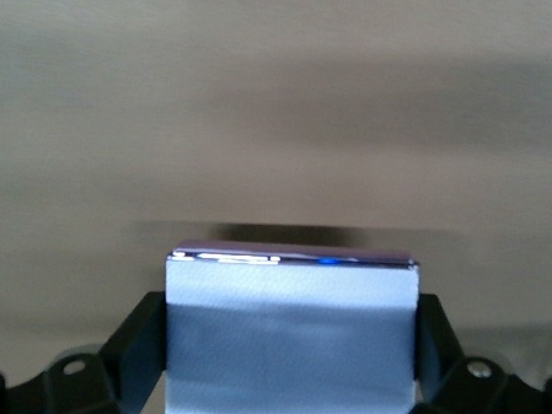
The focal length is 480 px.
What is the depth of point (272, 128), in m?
0.16
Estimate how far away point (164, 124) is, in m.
0.16
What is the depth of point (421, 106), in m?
0.16
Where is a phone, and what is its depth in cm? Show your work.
Pixel: (290, 335)
Endpoints: (167, 335), (413, 335)
Size in the image = 413 - 167 = 246 px
True size ≈ 7.0 cm
Depth = focal length · true size / size in the image = 480 · 7.0 / 246 = 13.7 cm
